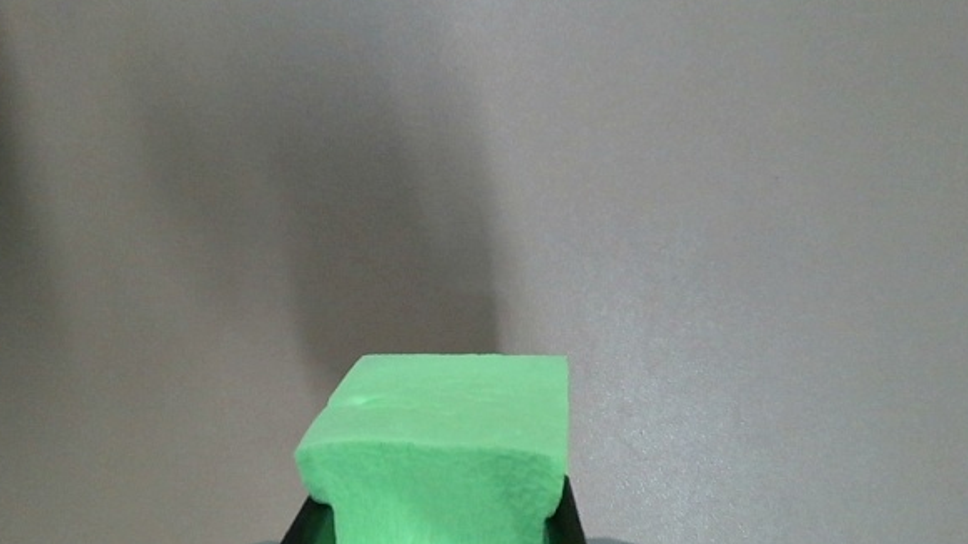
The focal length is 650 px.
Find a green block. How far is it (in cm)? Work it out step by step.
Pixel: (436, 453)
Endpoints: (334, 512), (551, 512)
Apparent size = 551 - 334 = 217 px
Physical size: about 4.7 cm
Distance from the camera = focal length * physical size / apparent size = 650 * 4.7 / 217 = 14.1 cm
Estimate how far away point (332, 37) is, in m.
0.258
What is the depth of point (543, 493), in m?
0.134
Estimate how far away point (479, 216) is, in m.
0.259
